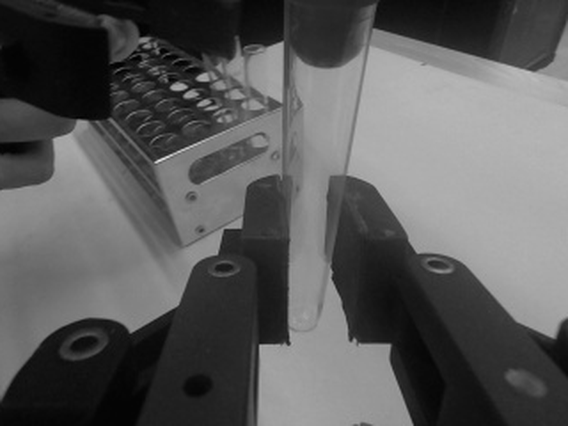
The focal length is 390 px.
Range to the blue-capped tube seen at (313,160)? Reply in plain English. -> The blue-capped tube seen at (313,160) sits about 6.7 centimetres away.
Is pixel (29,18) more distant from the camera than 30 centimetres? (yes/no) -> no
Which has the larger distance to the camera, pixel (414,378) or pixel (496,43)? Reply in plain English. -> Pixel (496,43) is more distant.
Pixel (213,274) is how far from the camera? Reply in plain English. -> 7.2 centimetres, roughly.
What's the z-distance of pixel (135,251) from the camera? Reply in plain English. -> Roughly 27.9 centimetres.
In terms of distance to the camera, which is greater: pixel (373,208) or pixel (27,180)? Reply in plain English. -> Pixel (27,180) is deeper.
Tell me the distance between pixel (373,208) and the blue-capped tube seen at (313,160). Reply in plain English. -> Roughly 2.7 centimetres in a straight line.
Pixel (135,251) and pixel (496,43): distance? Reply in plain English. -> ~155.5 centimetres
